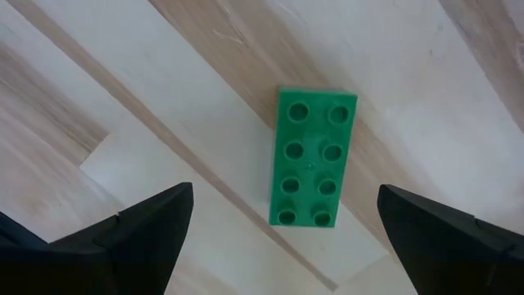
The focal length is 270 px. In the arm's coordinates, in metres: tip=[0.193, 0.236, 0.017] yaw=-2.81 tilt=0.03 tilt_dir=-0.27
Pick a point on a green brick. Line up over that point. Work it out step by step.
Green brick: at (312, 157)
Where the gripper would land: (287, 185)
Error right in the image ≈ 0.011 m
Error up in the image ≈ 0.012 m
Image right, in the arm's axes = (cos(yaw), sin(yaw)) = (cos(-2.81), sin(-2.81)) = (-0.946, -0.326)
Image up, in the arm's axes = (-sin(yaw), cos(yaw)) = (0.326, -0.946)
Move = error right × image right + error up × image up = 0.011 × (-0.946, -0.326) + 0.012 × (0.326, -0.946) = (-0.006, -0.015) m
Target = tip + move = (0.193, 0.236) + (-0.006, -0.015) = (0.187, 0.221) m
Distance to move = √((-0.006)² + (-0.015)²) = 0.016 m
Already lined up (within 0.02 m)? 0.016 < 0.02, so yes
